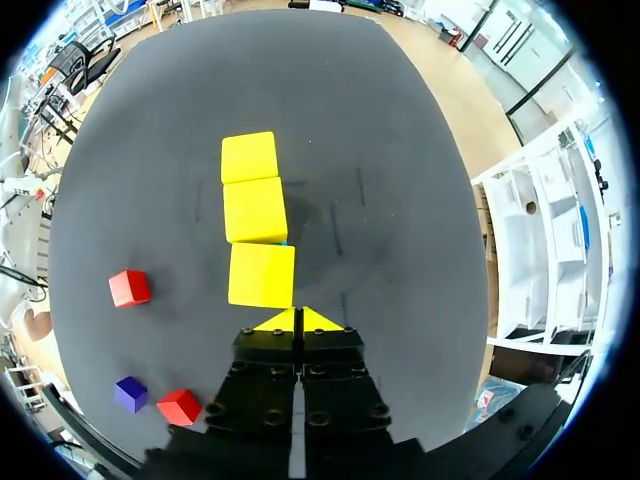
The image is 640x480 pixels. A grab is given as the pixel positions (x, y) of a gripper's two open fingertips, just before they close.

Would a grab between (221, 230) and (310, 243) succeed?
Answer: Yes

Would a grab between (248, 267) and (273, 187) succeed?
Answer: No

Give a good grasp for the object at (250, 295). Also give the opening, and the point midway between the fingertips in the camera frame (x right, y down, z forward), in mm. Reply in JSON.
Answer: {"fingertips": [[220, 230], [303, 220]], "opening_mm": 53, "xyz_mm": [-29, -5, 129]}

